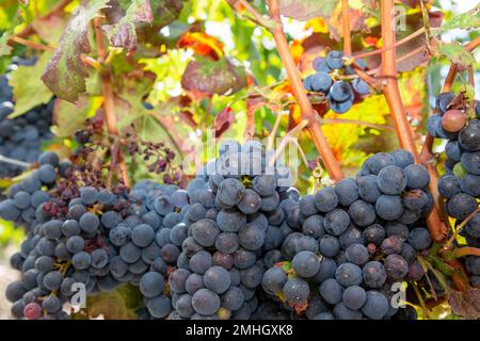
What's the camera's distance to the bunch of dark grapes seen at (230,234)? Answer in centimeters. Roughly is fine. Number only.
46

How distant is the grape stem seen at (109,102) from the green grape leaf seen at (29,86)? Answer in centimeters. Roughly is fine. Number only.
7

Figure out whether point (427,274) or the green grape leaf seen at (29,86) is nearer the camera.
point (427,274)

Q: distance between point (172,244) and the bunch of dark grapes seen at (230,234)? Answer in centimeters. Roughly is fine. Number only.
6

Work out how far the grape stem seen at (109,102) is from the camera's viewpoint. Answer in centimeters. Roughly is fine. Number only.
62

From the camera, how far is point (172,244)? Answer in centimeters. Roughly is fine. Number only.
50

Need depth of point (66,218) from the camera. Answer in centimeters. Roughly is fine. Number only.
53

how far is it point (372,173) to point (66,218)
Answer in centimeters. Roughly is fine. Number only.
19

